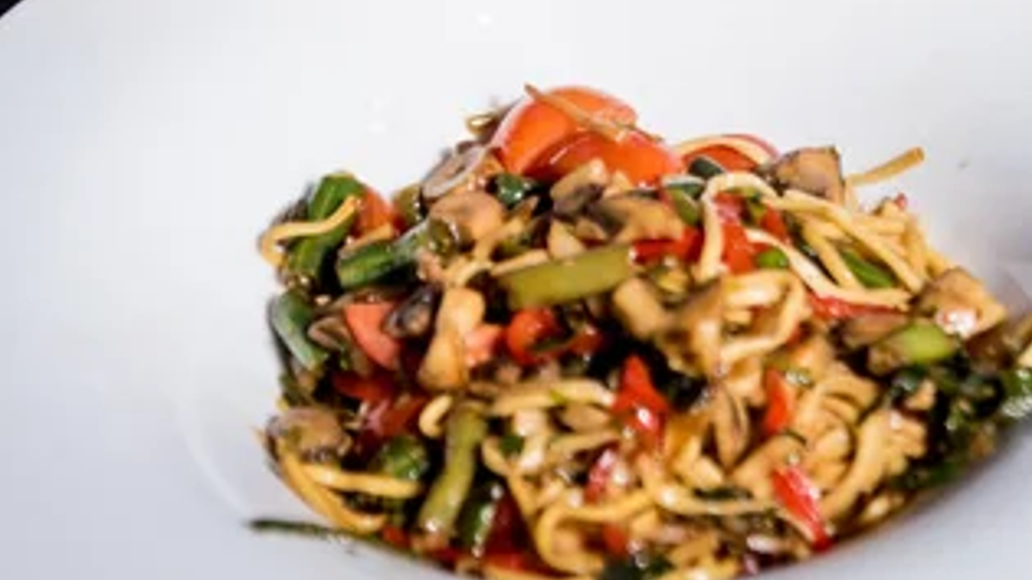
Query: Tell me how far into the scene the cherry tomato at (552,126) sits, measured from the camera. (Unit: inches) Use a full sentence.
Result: The camera is separated from the cherry tomato at (552,126) by 23.9 inches.
